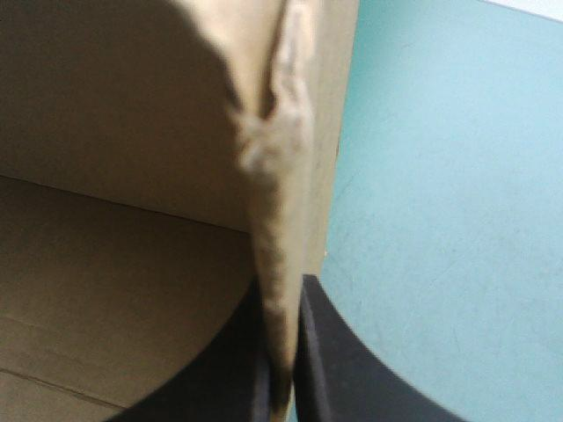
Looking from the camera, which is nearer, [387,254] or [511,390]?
[511,390]

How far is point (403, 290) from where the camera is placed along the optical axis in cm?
25.6

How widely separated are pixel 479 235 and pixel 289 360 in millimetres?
228

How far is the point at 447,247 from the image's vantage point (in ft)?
0.90

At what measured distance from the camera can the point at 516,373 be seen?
0.23m

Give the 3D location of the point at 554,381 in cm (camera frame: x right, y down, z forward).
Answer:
(14.3, 10.0, 22.8)

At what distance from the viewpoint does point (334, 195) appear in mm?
296

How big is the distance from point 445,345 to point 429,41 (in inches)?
11.25

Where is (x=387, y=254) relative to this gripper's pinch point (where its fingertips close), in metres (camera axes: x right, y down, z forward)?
(0.065, 0.007, 0.147)

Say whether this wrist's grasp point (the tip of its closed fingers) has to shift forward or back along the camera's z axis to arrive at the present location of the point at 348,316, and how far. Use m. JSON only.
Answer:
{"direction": "forward", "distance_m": 0.123}

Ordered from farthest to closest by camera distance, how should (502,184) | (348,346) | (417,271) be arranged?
1. (502,184)
2. (417,271)
3. (348,346)

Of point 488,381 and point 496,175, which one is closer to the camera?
point 488,381

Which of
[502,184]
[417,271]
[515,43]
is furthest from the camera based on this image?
[515,43]

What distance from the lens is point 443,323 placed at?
0.803 ft

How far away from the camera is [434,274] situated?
0.26 m

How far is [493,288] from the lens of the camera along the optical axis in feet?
0.85

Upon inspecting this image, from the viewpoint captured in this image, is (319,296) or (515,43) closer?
(319,296)

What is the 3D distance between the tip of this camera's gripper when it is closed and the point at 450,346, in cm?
15.6

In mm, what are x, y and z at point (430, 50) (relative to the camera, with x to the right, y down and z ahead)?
(137, -128, 400)

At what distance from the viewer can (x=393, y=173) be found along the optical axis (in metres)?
0.31

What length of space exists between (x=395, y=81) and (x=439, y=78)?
0.04 m

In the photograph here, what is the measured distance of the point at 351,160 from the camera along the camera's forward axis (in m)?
0.32

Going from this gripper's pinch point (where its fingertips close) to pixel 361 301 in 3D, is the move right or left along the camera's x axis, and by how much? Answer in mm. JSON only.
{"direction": "right", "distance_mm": 45}

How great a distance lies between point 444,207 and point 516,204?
50 mm

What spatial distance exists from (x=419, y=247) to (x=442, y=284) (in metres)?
0.03

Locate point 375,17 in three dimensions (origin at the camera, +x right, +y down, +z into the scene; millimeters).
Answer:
(94, -171, 432)
